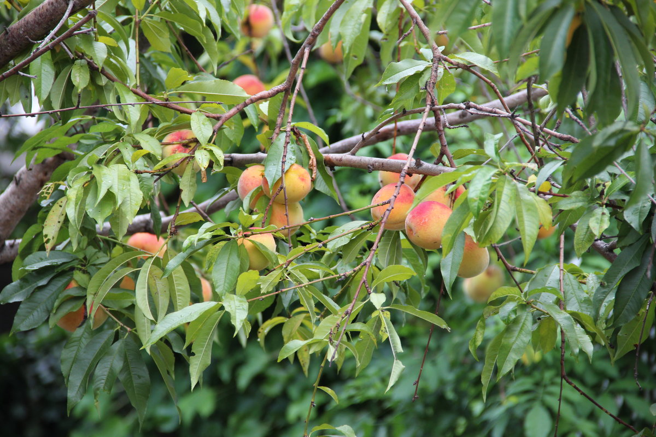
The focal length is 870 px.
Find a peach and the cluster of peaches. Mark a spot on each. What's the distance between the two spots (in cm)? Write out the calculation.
Peach: at (291, 184), depth ≈ 108.9 cm
Cluster of peaches: at (425, 217), depth ≈ 103.6 cm
Gap across the image ≈ 16.7 cm
Depth gap = 108.9 - 103.6 = 5.3 cm
Straight-line distance = √(gap across the image² + depth gap²) = √(16.7² + 5.3²) = 17.5 cm
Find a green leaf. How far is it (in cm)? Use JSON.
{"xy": [135, 377], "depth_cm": 114.9}
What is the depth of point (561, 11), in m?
0.779
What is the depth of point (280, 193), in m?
1.114
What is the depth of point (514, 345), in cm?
99.7
